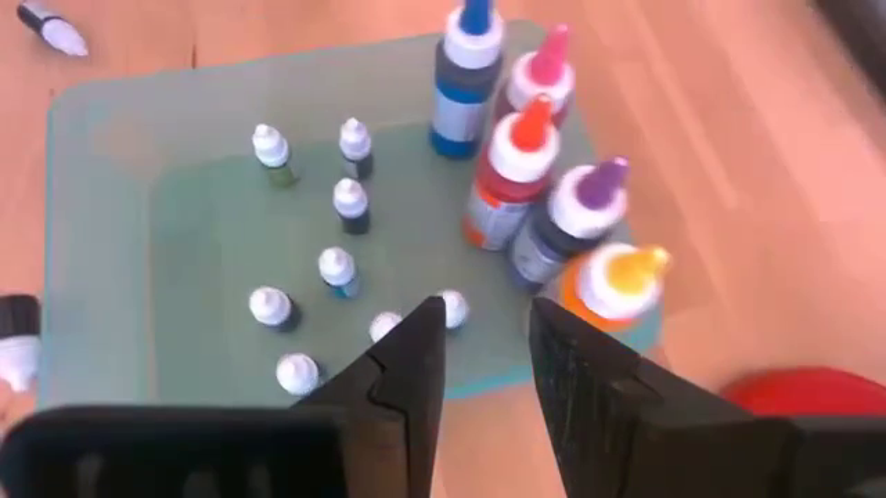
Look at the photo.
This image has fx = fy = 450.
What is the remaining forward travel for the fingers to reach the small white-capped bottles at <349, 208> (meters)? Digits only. 0.133
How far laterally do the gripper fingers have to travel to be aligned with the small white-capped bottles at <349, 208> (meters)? 0.059 to the left
